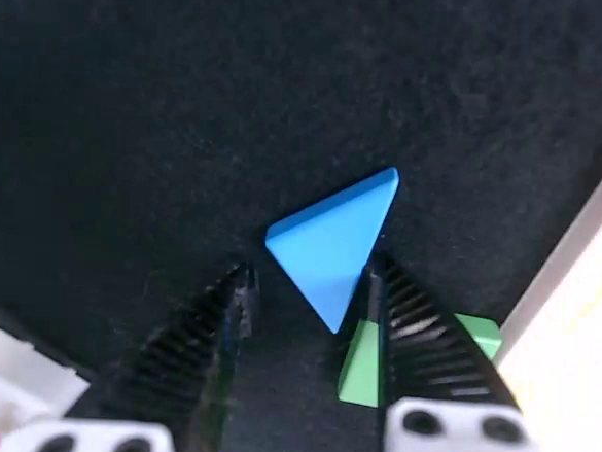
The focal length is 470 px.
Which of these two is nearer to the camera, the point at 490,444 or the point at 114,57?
the point at 490,444

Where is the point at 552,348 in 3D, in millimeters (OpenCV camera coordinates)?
(68, 33, 129)

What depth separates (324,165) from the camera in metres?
0.109

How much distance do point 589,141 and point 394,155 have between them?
4.1 centimetres

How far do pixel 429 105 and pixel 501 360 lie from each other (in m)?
0.077

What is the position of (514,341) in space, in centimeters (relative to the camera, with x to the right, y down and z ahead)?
(5.8, 3.1, 13.0)

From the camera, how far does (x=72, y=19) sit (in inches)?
3.67

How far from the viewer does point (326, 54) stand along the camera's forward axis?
0.095 meters

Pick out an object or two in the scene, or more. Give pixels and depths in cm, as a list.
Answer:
- blue triangle [331, 251]: 11.7 cm

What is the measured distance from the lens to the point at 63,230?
0.121m

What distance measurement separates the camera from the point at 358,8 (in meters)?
0.090

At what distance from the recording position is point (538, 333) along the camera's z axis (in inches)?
4.98

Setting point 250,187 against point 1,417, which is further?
point 1,417

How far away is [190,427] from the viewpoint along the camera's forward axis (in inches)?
3.15

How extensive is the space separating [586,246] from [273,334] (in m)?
0.084

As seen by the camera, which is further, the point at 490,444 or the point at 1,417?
the point at 1,417

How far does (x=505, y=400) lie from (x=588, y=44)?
0.226 feet

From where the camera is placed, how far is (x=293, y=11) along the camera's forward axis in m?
0.091
